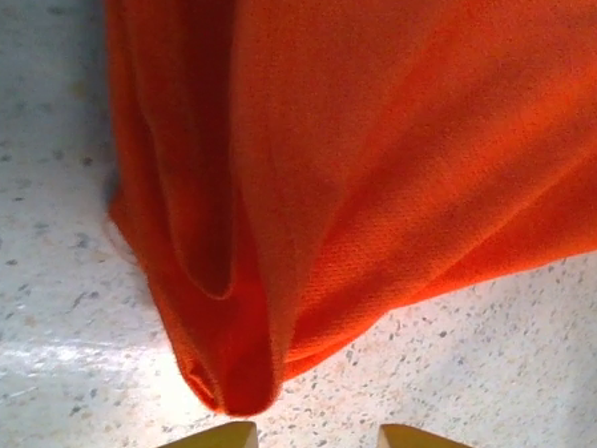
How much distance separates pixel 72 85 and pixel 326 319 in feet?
0.286

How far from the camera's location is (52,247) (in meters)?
0.132

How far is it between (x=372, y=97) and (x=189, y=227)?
0.056 meters

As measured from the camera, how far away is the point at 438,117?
149 millimetres

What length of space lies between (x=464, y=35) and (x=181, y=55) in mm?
79

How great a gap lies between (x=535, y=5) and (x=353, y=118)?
0.256 ft

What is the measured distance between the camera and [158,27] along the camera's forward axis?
0.121 m

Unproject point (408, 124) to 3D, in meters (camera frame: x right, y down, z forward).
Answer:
(0.031, -0.027, 0.145)

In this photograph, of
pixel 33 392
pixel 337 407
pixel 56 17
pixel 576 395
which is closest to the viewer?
pixel 56 17

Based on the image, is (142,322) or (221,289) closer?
(221,289)

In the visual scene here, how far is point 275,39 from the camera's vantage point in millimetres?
116

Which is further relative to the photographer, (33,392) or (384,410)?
(384,410)

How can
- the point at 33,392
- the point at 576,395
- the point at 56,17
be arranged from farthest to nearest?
the point at 576,395 → the point at 33,392 → the point at 56,17

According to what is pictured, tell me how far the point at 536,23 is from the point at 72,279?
6.16 inches

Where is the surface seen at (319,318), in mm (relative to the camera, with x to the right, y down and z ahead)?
(6, 27, 144)

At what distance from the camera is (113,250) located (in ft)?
0.460

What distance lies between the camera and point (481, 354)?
24.4 centimetres

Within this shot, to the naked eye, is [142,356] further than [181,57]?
Yes

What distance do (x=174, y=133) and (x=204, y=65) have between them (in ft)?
0.057

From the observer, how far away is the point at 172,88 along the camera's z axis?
4.90 inches

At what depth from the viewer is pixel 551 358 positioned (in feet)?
0.919

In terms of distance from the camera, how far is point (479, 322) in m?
0.234

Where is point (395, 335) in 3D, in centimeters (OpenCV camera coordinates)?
(4.0, 4.6, 20.8)
